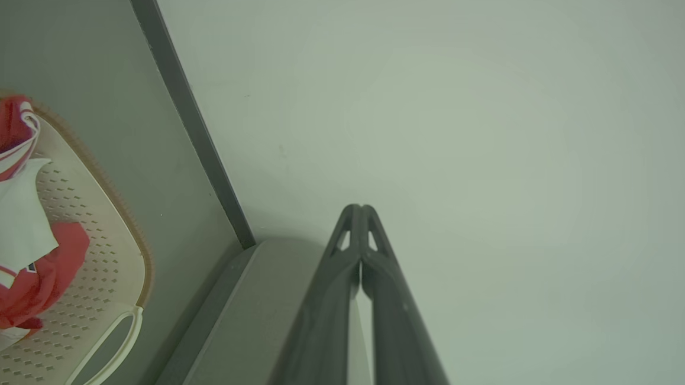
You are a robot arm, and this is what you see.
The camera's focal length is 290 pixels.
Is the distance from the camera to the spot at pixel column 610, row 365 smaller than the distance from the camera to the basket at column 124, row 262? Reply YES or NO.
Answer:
NO.
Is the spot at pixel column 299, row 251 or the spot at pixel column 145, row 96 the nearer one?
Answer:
The spot at pixel column 145, row 96.
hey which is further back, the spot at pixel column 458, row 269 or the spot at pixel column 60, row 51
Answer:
The spot at pixel column 458, row 269.
